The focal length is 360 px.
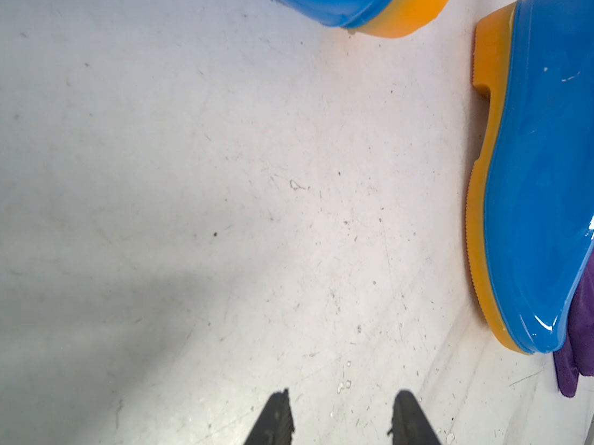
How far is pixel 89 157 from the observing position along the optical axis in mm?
98

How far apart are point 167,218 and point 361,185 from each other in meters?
0.09

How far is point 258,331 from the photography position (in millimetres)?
133

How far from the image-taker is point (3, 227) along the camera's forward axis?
0.287 ft

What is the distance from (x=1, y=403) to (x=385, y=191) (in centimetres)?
15.7

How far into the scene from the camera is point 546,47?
0.21 meters

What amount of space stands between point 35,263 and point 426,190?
0.614 feet

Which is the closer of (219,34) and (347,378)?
(219,34)

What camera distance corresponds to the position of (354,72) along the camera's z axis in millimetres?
168

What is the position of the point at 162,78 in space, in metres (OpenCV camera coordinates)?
(-0.040, -0.041, 0.109)

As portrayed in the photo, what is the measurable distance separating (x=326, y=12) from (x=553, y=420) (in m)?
0.44

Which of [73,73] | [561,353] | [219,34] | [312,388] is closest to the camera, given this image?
[73,73]

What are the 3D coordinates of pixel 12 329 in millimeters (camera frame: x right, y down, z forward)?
(-65, 23, 89)

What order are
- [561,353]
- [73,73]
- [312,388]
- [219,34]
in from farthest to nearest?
[561,353] > [312,388] > [219,34] > [73,73]

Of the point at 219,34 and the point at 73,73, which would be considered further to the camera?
the point at 219,34

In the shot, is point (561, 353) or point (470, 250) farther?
point (561, 353)

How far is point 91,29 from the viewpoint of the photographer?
9.7cm

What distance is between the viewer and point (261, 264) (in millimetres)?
133

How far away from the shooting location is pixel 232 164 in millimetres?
125

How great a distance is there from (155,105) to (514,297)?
22.1 cm

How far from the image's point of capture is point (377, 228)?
178 mm

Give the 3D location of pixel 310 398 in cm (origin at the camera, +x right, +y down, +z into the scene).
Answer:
(0.6, 6.6, 14.9)

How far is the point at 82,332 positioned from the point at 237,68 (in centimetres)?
8.9
